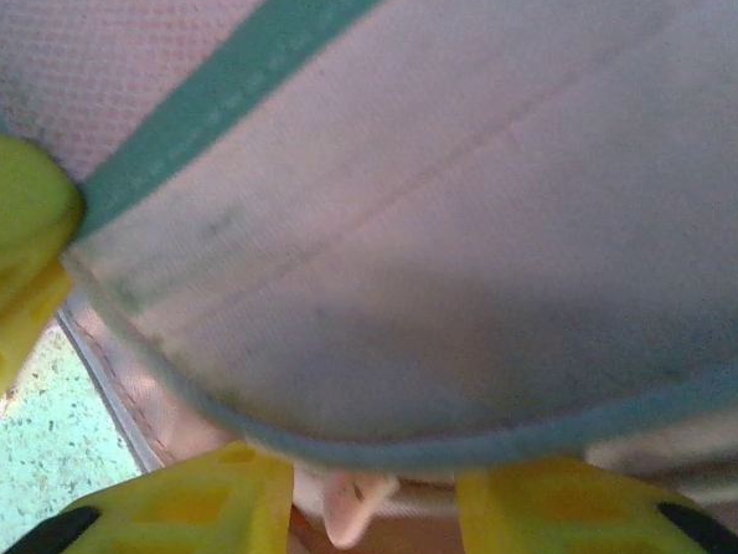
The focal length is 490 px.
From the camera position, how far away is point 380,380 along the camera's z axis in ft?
0.226

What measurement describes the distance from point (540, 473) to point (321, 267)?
0.045 metres

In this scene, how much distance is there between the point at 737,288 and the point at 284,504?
0.077 meters

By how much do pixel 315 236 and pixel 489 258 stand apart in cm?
2.5

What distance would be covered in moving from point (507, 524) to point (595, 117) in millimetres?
53

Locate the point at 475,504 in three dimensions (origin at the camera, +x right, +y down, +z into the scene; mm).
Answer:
(17, 36, 76)

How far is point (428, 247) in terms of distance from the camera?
0.066 m

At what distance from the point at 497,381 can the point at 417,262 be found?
0.063 ft

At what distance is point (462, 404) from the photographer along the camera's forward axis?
0.066 meters

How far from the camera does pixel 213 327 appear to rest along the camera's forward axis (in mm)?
76

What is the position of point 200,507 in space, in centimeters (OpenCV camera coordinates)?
(-2.5, 3.4, 7.2)

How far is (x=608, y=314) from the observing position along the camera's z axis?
0.200 ft

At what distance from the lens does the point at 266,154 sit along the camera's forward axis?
0.073 meters

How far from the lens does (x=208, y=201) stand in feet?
0.247

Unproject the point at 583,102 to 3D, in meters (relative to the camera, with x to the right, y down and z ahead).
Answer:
(0.027, -0.022, 0.062)

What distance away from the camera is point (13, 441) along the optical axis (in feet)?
0.676

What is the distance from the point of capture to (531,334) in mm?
63
